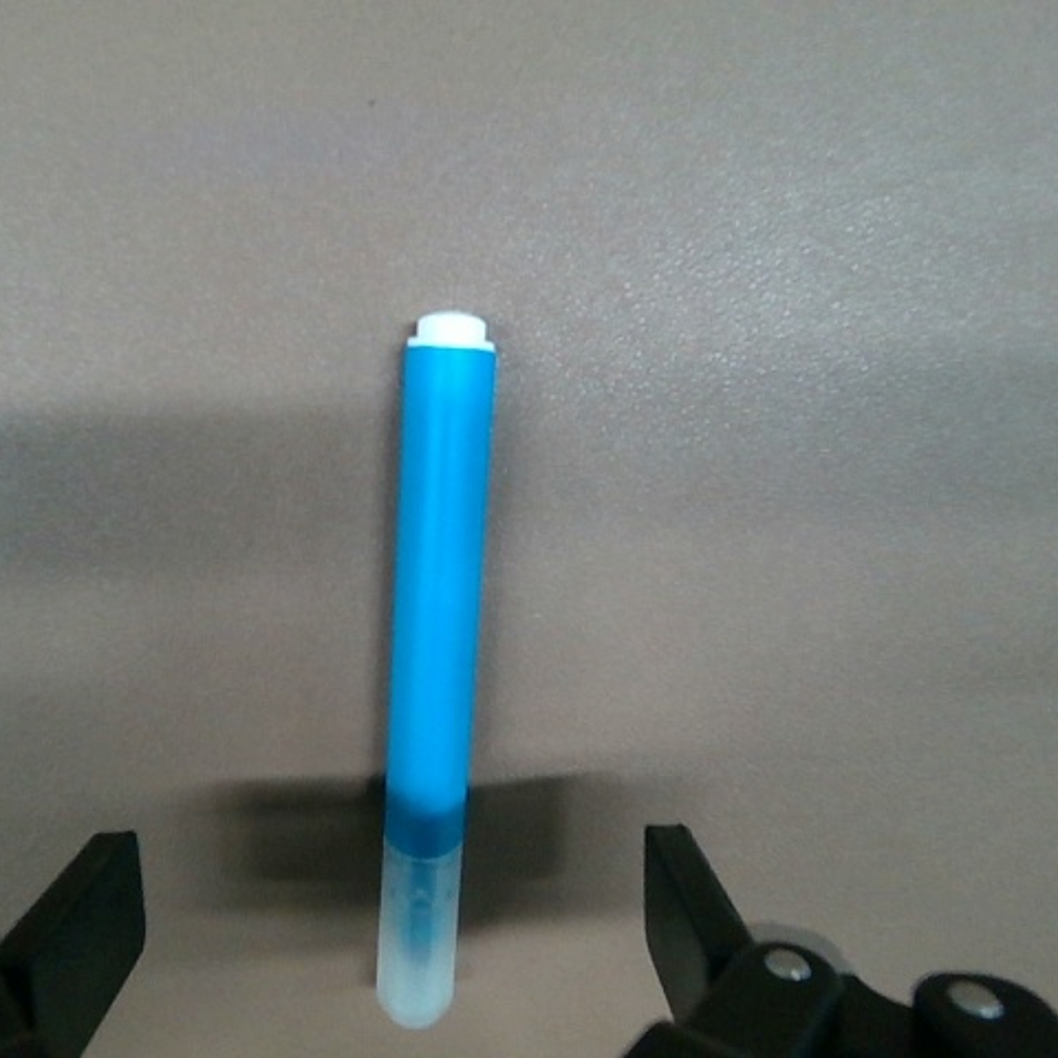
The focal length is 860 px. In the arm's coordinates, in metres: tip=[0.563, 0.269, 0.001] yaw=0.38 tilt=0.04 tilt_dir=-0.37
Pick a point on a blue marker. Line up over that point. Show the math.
Blue marker: pixel (448, 391)
Where the gripper would land: (394, 843)
Gap right in the image ≈ 0.011 m
Gap up in the image ≈ 0.085 m
Image right, in the arm's axes = (cos(yaw), sin(yaw)) = (cos(0.38), sin(0.38)) = (0.929, 0.371)
Image up, in the arm's axes = (-sin(yaw), cos(yaw)) = (-0.371, 0.929)
Move = gap right · image right + gap up · image up = 0.011 · (0.929, 0.371) + 0.085 · (-0.371, 0.929) = (-0.021, 0.083) m
Goal = tip + move = (0.563, 0.269) + (-0.021, 0.083) = (0.542, 0.352) m
Length of the move = √((-0.021)² + 0.083²) = 0.086 m
Lined up to begin with (within 0.02 m)? 0.086 ≥ 0.02, so no
